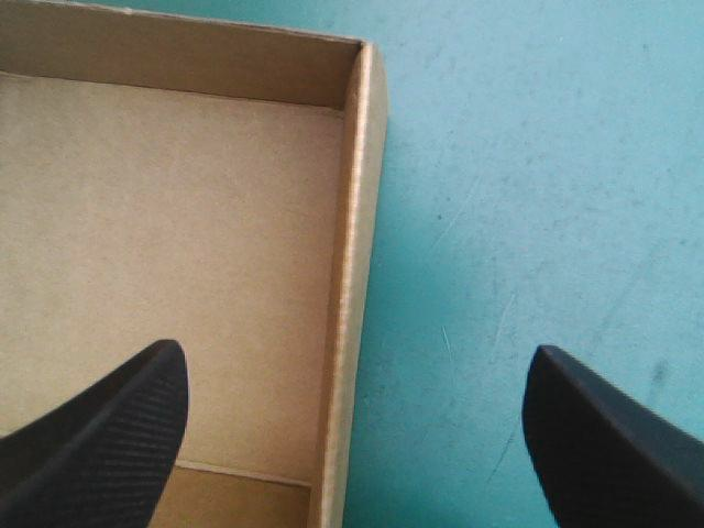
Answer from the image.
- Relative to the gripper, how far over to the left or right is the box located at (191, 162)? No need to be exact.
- 8 cm to the left
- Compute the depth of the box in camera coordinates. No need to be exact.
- approximately 26 cm
